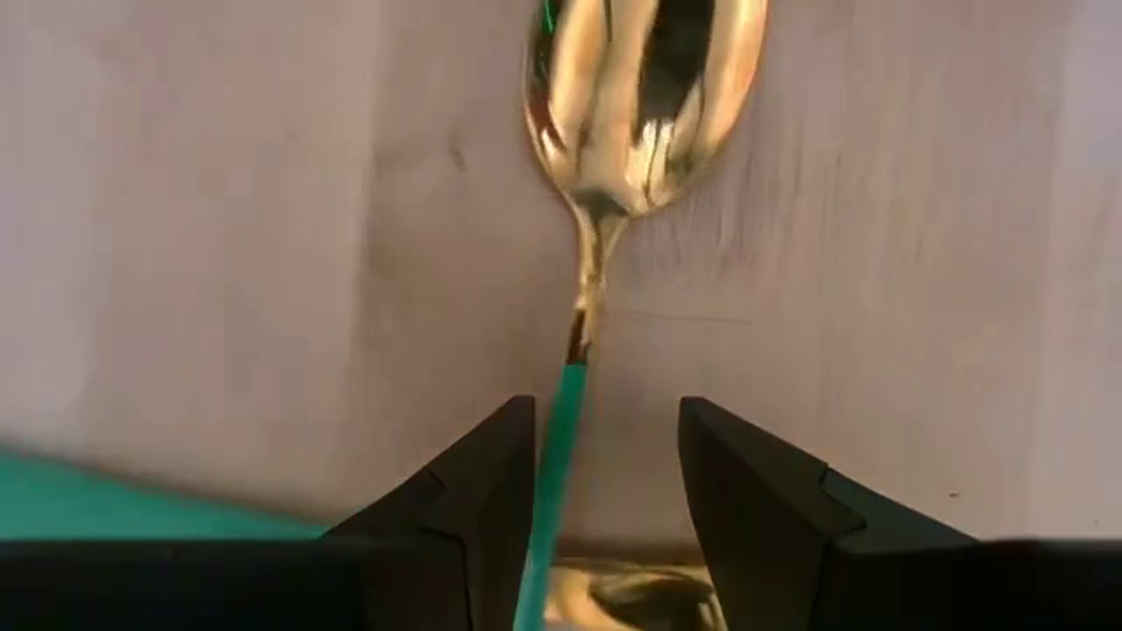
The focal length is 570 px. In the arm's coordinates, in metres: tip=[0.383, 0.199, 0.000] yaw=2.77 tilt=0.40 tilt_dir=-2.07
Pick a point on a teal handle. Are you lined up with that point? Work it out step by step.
Teal handle: pixel (554, 465)
Where the gripper would land: (618, 420)
Error right in the picture: about -0.012 m
Error up in the picture: about -0.008 m
Picture right, in the arm's axes = (cos(yaw), sin(yaw)) = (cos(2.77), sin(2.77)) = (-0.932, 0.363)
Picture up, in the arm's axes = (-sin(yaw), cos(yaw)) = (-0.363, -0.932)
Move = error right * picture right + error up * picture up = -0.012 * (-0.932, 0.363) + (-0.008) * (-0.363, -0.932) = (0.014, 0.003) m
Goal = tip + move = (0.383, 0.199) + (0.014, 0.003) = (0.397, 0.202) m
Length of the move = sqrt(0.014^2 + 0.003^2) = 0.014 m
Lined up (within 0.02 m)? 0.014 < 0.02, so yes
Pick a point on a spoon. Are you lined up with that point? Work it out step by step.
Spoon: pixel (640, 63)
Where the gripper would land: (618, 420)
Error right in the picture: about 0.002 m
Error up in the picture: about 0.065 m
Picture right, in the arm's axes = (cos(yaw), sin(yaw)) = (cos(2.77), sin(2.77)) = (-0.932, 0.363)
Picture up, in the arm's axes = (-sin(yaw), cos(yaw)) = (-0.363, -0.932)
Move = error right * picture right + error up * picture up = 0.002 * (-0.932, 0.363) + 0.065 * (-0.363, -0.932) = (-0.025, -0.060) m
Goal = tip + move = (0.383, 0.199) + (-0.025, -0.060) = (0.358, 0.139) m
Length of the move = sqrt((-0.025)^2 + (-0.060)^2) = 0.065 m
Lined up (within 0.02 m)? 0.065 >= 0.02, so no
